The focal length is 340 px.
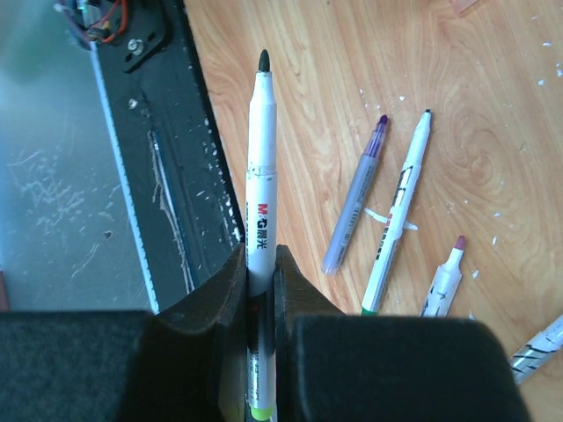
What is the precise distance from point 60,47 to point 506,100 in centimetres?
45.7

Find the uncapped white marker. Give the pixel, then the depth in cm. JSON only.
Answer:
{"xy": [261, 149], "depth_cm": 10.0}

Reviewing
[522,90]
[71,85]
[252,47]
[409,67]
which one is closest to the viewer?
[522,90]

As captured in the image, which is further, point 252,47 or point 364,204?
point 252,47

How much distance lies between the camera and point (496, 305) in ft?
0.600

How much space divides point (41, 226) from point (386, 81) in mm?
456

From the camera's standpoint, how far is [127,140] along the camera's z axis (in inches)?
13.33

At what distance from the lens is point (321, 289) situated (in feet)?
0.781

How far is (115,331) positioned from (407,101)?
20.6cm

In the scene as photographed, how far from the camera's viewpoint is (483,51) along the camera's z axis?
18.0 cm

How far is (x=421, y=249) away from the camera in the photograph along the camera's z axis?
0.202 m

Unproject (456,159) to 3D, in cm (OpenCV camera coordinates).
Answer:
(9.9, -2.7, 18.9)

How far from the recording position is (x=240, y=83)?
26.5 cm

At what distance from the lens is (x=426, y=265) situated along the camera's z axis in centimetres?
20.1

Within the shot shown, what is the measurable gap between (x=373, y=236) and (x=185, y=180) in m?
0.171

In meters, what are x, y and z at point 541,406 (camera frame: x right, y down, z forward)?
(0.135, 0.102, 0.175)

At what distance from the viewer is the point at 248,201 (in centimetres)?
10.6
